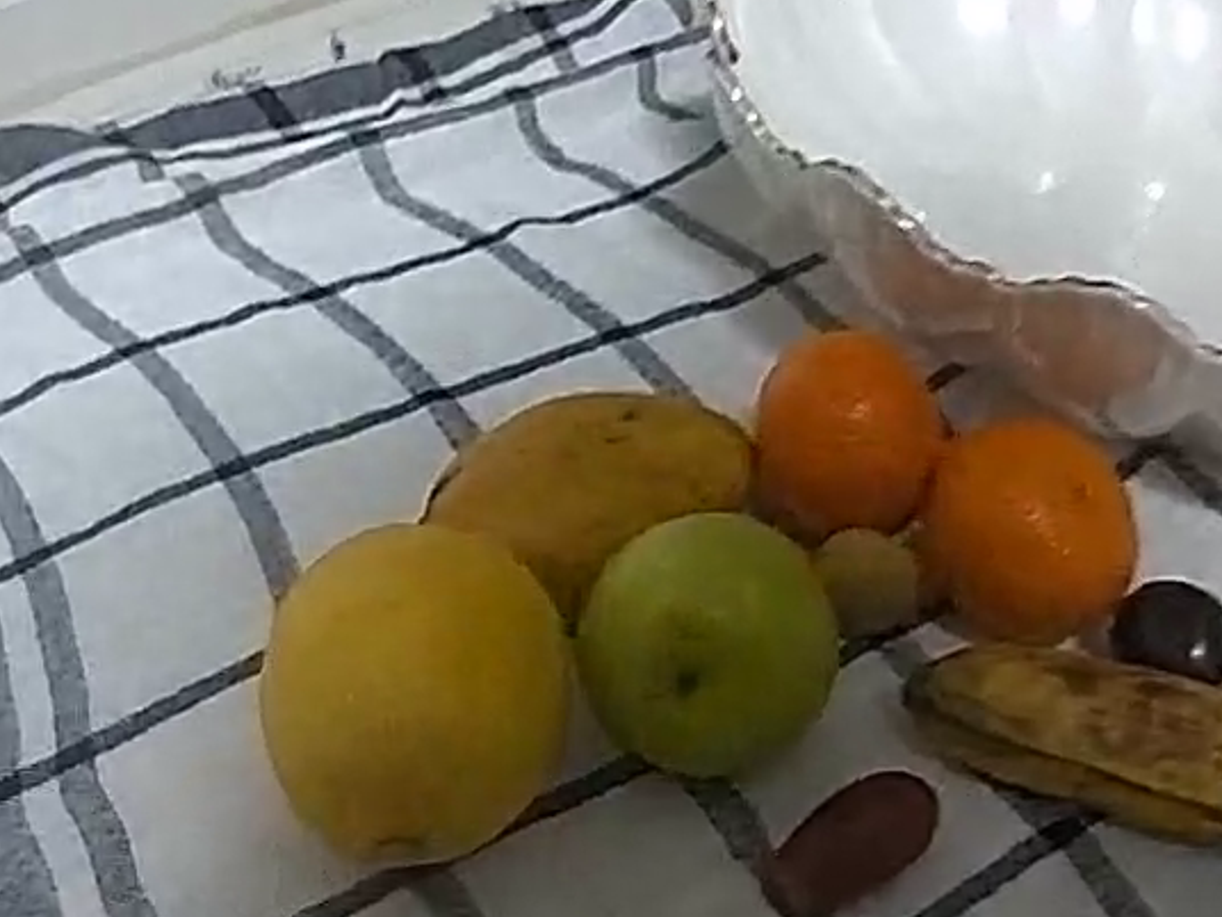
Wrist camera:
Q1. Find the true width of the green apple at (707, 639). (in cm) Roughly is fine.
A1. Best guess: 5 cm.

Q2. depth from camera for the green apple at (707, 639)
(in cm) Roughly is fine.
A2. Looks like 24 cm.

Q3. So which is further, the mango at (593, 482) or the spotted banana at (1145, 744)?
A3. The farther one is the mango.

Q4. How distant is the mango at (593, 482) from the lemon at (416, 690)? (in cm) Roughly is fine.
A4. That's roughly 7 cm.

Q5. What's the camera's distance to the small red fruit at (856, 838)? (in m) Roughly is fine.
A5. That's 0.23 m.

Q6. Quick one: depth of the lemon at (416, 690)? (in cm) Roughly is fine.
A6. The lemon at (416, 690) sits about 23 cm away.

